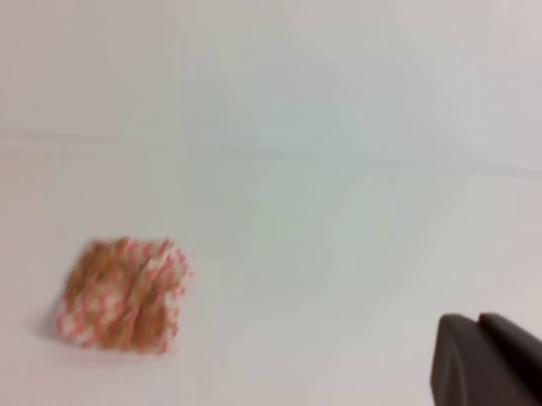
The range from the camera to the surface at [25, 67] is 501 millimetres.
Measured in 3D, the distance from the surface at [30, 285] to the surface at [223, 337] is 165 millimetres.
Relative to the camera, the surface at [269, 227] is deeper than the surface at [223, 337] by 90 millimetres.
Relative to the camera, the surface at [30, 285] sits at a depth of 428 millimetres.
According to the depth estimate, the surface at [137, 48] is 494 millimetres from the camera.
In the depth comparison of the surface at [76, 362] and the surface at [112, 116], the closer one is the surface at [76, 362].
